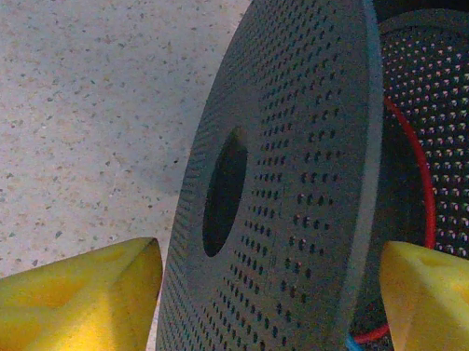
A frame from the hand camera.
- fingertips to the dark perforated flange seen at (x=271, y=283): 12 mm
